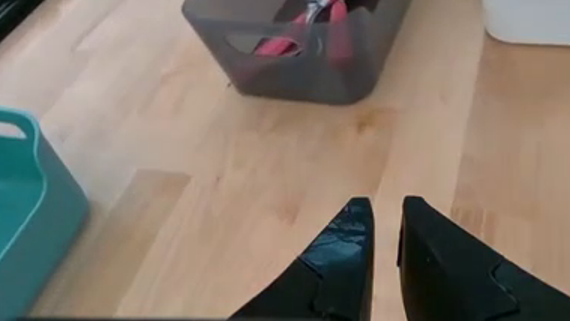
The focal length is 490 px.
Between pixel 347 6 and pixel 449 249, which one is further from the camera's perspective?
pixel 347 6

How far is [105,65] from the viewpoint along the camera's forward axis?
1.618ft

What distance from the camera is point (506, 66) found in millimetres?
340

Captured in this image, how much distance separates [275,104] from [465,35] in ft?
0.533

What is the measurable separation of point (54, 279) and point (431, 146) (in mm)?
267

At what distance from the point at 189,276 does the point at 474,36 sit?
0.275m

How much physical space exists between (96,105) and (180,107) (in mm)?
90

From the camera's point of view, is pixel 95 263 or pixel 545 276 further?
pixel 95 263

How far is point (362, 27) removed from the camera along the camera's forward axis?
31.7 centimetres

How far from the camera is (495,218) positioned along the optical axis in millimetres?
272

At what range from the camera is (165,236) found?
0.338 m

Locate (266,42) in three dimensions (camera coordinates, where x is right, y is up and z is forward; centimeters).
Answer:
(-1.2, 8.2, 33.7)

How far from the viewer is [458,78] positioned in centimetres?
34.7

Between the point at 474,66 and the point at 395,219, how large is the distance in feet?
0.464

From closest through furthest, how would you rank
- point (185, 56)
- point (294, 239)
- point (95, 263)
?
point (294, 239)
point (95, 263)
point (185, 56)

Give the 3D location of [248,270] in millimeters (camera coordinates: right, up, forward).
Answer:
(-22, -67, 302)

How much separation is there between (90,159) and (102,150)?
0.011m

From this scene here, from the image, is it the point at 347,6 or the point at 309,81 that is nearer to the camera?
the point at 309,81

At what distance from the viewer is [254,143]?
14.49 inches

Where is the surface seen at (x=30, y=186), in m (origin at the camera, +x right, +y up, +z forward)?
(-0.198, -0.020, 0.401)

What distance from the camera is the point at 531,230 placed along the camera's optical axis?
26.1cm

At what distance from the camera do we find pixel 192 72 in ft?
1.459

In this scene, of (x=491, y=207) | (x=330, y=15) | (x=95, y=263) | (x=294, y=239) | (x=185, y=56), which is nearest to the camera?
(x=491, y=207)
